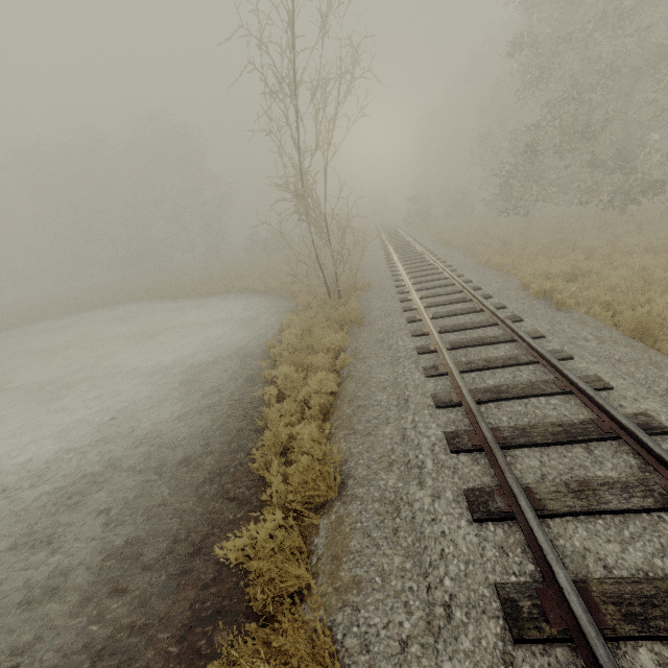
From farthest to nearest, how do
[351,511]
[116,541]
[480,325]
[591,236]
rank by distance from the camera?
1. [591,236]
2. [480,325]
3. [116,541]
4. [351,511]

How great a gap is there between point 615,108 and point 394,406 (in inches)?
646

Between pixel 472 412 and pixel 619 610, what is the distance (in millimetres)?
2393

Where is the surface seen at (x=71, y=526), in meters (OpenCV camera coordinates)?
(-4.31, 3.16, 5.48)

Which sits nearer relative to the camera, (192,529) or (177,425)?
(192,529)

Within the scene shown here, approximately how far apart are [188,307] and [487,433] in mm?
20479

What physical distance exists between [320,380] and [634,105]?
2296 cm

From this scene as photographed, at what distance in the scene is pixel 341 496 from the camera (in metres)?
4.26

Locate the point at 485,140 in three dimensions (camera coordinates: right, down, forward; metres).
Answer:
(12.13, -15.47, 26.69)

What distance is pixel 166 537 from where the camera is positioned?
16.0 feet

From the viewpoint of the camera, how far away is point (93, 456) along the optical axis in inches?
288

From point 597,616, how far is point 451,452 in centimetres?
195

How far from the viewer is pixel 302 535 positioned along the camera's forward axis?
432 centimetres

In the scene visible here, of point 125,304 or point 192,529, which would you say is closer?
point 192,529

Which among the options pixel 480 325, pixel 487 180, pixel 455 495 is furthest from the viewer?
pixel 487 180

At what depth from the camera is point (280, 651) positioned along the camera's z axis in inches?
122

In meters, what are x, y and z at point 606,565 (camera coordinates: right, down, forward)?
(2.28, 1.93, 2.79)

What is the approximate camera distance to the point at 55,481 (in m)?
6.73

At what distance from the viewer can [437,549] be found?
128 inches

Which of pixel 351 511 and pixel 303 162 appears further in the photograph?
pixel 303 162

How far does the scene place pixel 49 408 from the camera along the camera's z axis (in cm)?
1037
